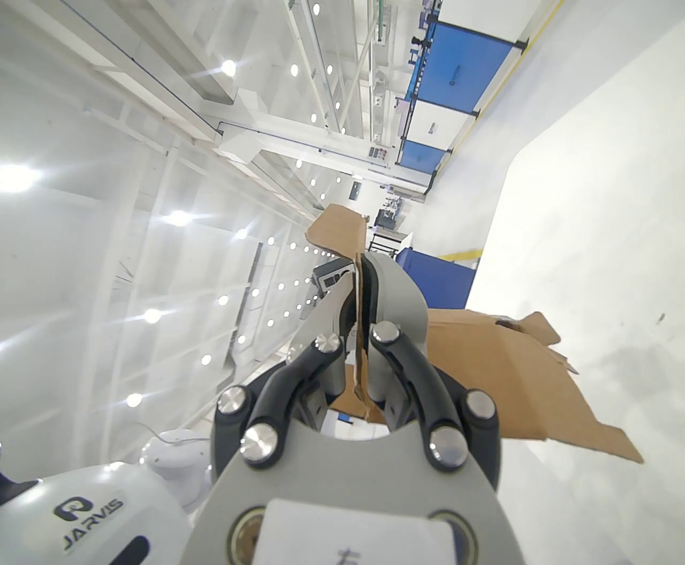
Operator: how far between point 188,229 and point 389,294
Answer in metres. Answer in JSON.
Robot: {"result_m": 4.80}
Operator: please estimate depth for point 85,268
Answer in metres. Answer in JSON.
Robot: {"result_m": 2.76}
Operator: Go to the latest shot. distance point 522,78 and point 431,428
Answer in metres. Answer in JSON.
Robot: {"result_m": 4.08}
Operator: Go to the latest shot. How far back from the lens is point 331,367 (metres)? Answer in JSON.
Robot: {"result_m": 0.08}
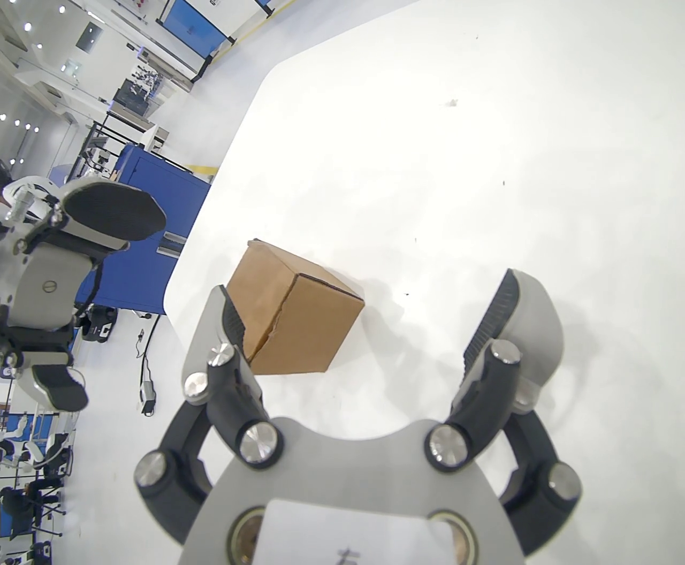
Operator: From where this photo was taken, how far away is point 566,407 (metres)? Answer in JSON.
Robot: {"result_m": 0.14}
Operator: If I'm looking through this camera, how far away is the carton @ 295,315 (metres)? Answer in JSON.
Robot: {"result_m": 0.18}
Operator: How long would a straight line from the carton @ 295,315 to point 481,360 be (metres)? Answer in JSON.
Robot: {"result_m": 0.14}
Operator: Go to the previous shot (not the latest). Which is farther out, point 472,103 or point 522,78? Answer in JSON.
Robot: {"result": "point 472,103"}
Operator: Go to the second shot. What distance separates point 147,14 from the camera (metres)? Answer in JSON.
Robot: {"result_m": 3.56}
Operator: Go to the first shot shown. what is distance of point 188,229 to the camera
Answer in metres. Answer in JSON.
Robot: {"result_m": 4.03}
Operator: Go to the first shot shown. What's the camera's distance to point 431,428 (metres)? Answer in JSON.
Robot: {"result_m": 0.06}
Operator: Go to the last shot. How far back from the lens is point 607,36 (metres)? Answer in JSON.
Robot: {"result_m": 0.18}
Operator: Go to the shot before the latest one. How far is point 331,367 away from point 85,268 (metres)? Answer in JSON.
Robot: {"result_m": 4.12}
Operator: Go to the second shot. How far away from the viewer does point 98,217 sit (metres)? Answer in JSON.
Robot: {"result_m": 0.16}
